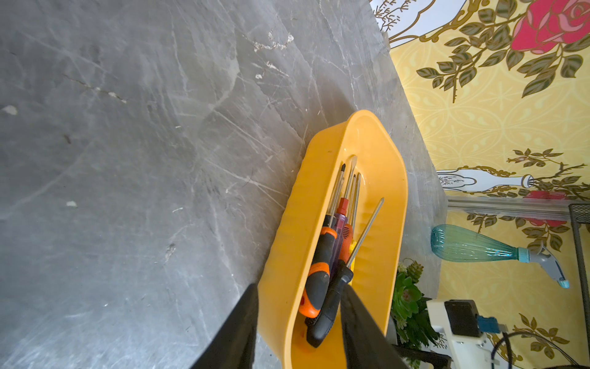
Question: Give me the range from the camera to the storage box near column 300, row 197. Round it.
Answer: Around 20 centimetres.

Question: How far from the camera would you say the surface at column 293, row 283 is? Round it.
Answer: Around 16 centimetres.

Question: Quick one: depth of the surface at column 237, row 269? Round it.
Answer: Around 18 centimetres.

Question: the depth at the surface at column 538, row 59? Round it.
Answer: Around 37 centimetres.

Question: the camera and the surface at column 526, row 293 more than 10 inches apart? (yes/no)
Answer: Yes.

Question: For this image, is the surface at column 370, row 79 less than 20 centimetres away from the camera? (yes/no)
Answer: No.

